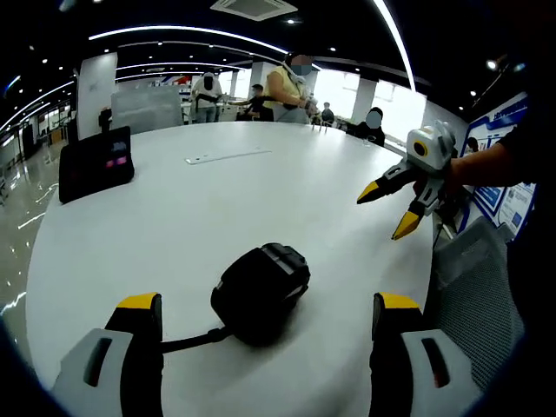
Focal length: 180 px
At what distance from the camera does the tape measure at column 261, row 291 appear? -> 4.5 inches
What's the distance between the thin black strap at column 188, row 342 and the spot at column 164, row 76? -> 312.3 inches
Compare the depth of the thin black strap at column 188, row 342 and the spot at column 164, row 76. Which is farther? -> The spot at column 164, row 76
Distance, the tape measure at column 261, row 291 to the spot at column 223, row 75? -> 316.4 inches
Looking at this photo, is the spot at column 223, row 75 farther from the camera than the spot at column 413, row 157? -> Yes
What's the camera's distance to the spot at column 246, row 83? -> 224.4 inches
What's the range from the camera to the spot at column 381, row 201? -> 18.0 inches
What distance separates the spot at column 260, row 78 from the camera? -> 214.7 inches
